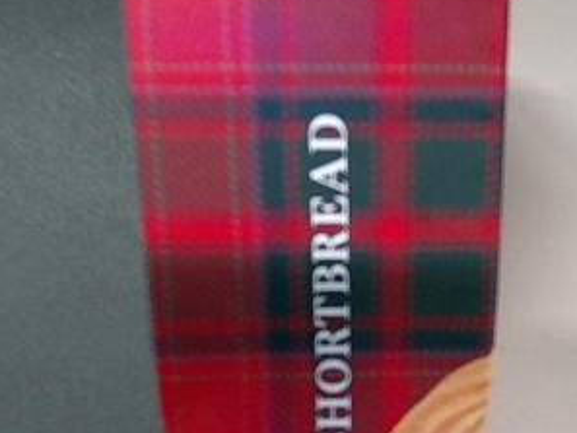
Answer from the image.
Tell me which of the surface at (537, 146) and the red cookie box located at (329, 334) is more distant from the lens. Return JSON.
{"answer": "surface at (537, 146)"}

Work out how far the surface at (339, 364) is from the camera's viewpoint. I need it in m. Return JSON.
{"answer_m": 0.089}

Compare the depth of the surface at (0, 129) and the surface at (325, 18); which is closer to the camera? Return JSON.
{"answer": "surface at (325, 18)"}

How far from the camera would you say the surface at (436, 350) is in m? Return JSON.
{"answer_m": 0.088}

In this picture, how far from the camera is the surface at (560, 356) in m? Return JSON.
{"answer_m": 0.208}

